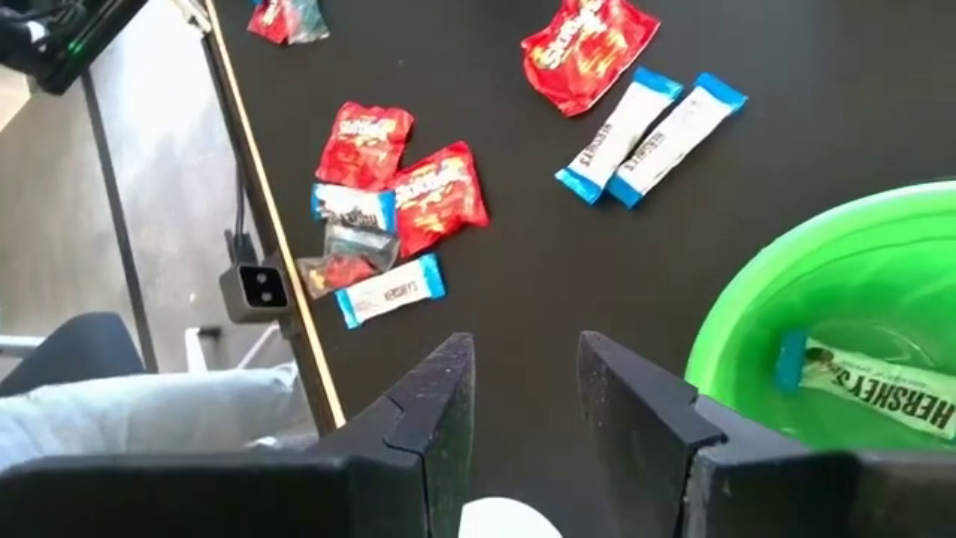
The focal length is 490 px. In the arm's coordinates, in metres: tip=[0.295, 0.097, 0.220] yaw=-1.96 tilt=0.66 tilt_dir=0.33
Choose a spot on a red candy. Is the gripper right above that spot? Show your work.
Red candy: at (369, 129)
Spot straight below the gripper: (666, 335)
Error right in the image ≈ -0.228 m
Error up in the image ≈ 0.171 m
Image right, in the arm's axes = (cos(yaw), sin(yaw)) = (cos(-1.96), sin(-1.96)) = (-0.379, -0.925)
Image up, in the arm's axes = (-sin(yaw), cos(yaw)) = (0.925, -0.379)
Move = error right × image right + error up × image up = -0.228 × (-0.379, -0.925) + 0.171 × (0.925, -0.379) = (0.245, 0.146) m
New position = tip + move = (0.295, 0.097) + (0.245, 0.146) = (0.540, 0.243) m
Length of the move = √(0.245² + 0.146²) = 0.285 m
Lined up (within 0.02 m)? 0.285 ≥ 0.02, so no
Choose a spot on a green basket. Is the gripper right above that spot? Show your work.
Green basket: at (861, 266)
Spot straight below the gripper: (666, 335)
Error right in the image ≈ 0.096 m
Error up in the image ≈ 0.033 m
Image right, in the arm's axes = (cos(yaw), sin(yaw)) = (cos(-1.96), sin(-1.96)) = (-0.379, -0.925)
Image up, in the arm's axes = (-sin(yaw), cos(yaw)) = (0.925, -0.379)
Move = error right × image right + error up × image up = 0.096 × (-0.379, -0.925) + 0.033 × (0.925, -0.379) = (-0.006, -0.101) m
New position = tip + move = (0.295, 0.097) + (-0.006, -0.101) = (0.289, -0.004) m
Length of the move = √((-0.006)² + (-0.101)²) = 0.101 m
Lined up (within 0.02 m)? 0.101 ≥ 0.02, so no
